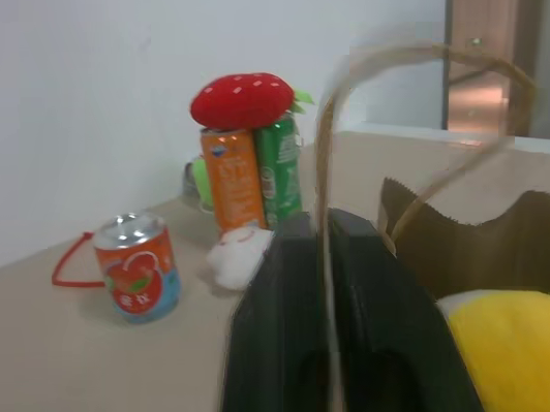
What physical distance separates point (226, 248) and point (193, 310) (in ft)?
0.21

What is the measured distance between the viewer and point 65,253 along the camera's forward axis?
51.6 centimetres

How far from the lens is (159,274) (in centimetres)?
35.9

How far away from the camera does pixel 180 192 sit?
0.65 metres

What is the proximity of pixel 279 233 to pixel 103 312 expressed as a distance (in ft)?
1.20

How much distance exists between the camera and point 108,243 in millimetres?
349

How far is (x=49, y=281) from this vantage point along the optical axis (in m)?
0.46

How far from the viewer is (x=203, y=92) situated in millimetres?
410

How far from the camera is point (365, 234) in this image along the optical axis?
2.99 inches

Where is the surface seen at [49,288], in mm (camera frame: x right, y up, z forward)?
(-247, -91, 446)

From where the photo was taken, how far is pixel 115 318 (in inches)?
14.92

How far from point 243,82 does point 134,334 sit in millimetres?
262

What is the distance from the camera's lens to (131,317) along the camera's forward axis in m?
0.36

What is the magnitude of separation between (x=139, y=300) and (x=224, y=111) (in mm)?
200

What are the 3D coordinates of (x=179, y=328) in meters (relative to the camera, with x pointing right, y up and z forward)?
(-0.083, -0.107, 0.354)

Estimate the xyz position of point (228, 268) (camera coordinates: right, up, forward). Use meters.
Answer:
(-0.043, -0.059, 0.383)
